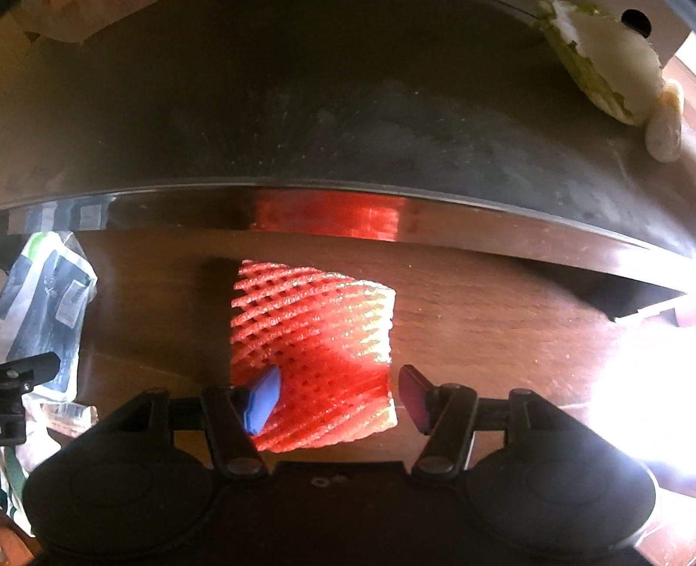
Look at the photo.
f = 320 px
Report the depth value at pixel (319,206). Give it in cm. 9.3 cm
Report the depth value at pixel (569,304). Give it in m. 0.178 m
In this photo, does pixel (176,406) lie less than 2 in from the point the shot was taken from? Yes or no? No
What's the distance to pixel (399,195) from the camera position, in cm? 8.3 cm
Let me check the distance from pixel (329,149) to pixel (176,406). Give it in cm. 8.5 cm
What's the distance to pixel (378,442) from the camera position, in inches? 6.6 in
